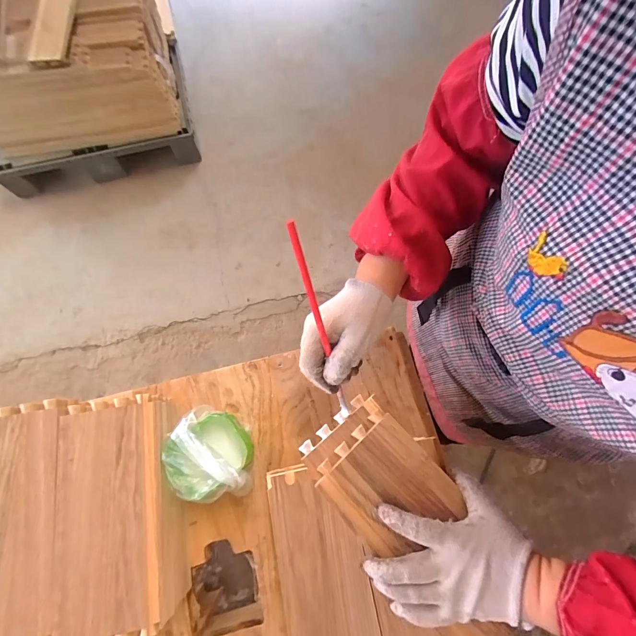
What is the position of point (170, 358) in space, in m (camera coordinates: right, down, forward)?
(-0.590, 0.161, 1.367)

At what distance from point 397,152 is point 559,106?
1951mm

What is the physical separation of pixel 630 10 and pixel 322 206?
1.588 m

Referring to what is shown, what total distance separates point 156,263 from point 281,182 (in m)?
0.681

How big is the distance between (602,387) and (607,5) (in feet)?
0.698

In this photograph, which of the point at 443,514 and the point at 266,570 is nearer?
the point at 443,514

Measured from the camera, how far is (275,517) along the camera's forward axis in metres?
0.386

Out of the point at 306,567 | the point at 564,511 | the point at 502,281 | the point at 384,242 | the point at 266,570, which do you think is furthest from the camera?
the point at 564,511

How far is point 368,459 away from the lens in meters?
0.378

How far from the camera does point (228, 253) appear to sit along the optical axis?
1.491 metres

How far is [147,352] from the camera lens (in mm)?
1388

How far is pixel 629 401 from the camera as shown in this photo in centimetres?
21.8

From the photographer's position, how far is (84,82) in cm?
130.1

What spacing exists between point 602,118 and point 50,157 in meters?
2.035

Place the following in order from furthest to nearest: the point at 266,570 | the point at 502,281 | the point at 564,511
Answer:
1. the point at 564,511
2. the point at 266,570
3. the point at 502,281

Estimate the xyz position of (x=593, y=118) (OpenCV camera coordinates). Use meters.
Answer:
(0.141, -0.102, 0.175)

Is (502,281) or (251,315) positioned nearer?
(502,281)

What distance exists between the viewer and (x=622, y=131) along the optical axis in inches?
6.64

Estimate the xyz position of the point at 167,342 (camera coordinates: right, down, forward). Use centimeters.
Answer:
(-61.6, 9.9, 139.2)

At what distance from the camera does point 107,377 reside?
135.7cm

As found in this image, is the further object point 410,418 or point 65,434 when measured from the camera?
point 410,418

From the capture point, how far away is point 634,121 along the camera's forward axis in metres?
0.163

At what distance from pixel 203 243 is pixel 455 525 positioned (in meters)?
1.429
